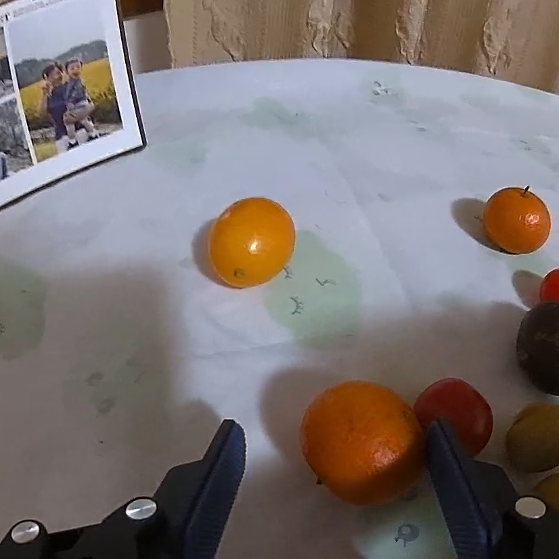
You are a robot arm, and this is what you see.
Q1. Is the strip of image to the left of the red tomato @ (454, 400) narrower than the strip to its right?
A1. No

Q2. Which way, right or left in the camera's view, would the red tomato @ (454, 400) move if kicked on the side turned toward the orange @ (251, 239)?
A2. Right

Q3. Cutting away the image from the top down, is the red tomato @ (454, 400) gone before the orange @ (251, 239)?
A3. No

